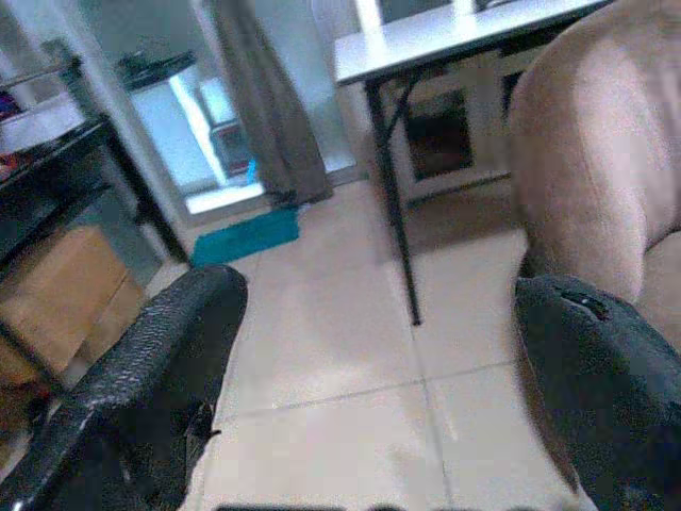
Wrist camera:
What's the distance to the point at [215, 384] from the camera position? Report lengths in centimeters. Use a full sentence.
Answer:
The estimated depth of the point at [215, 384] from the camera is 8.2 centimeters.
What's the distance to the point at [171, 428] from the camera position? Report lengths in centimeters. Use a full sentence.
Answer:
The estimated depth of the point at [171, 428] from the camera is 6.5 centimeters.
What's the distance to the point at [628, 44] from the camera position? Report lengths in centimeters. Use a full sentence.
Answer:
The estimated depth of the point at [628, 44] from the camera is 67.5 centimeters.
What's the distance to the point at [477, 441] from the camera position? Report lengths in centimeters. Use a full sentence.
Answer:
The estimated depth of the point at [477, 441] from the camera is 92.2 centimeters.
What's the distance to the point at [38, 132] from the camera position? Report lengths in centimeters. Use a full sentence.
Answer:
The estimated depth of the point at [38, 132] from the camera is 126.8 centimeters.
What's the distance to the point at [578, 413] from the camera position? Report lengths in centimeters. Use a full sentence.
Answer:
The estimated depth of the point at [578, 413] from the camera is 7.5 centimeters.
